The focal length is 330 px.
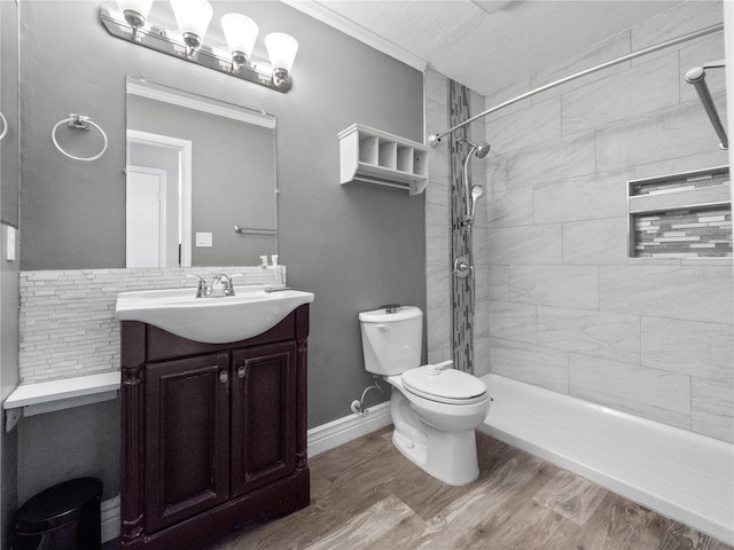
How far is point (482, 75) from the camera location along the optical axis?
241 centimetres

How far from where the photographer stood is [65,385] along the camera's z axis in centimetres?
111

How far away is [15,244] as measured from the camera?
3.48 feet

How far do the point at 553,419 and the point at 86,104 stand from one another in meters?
2.85

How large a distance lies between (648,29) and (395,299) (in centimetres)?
217

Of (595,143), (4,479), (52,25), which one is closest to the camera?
(4,479)

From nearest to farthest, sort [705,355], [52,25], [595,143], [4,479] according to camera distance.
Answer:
[4,479]
[52,25]
[705,355]
[595,143]

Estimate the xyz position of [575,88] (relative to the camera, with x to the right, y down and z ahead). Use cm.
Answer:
(141, -126, 221)

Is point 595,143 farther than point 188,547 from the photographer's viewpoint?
Yes

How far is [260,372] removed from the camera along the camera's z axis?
50.1 inches

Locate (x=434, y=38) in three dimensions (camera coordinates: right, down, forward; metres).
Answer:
(0.41, -1.45, 2.01)

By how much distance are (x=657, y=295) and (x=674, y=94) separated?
113 centimetres

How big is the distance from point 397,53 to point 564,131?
4.15 ft

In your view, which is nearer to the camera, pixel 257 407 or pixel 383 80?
pixel 257 407

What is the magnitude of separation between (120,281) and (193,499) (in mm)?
842

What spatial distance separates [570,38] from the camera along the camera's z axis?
6.70 feet

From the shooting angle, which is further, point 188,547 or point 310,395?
point 310,395

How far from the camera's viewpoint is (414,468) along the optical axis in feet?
5.46

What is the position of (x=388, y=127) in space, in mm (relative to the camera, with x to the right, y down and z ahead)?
(135, -938, 2084)

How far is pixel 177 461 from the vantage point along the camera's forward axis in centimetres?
111

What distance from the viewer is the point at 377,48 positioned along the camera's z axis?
2014 mm

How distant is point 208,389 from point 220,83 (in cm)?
134

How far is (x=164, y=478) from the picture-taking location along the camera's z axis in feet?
3.56
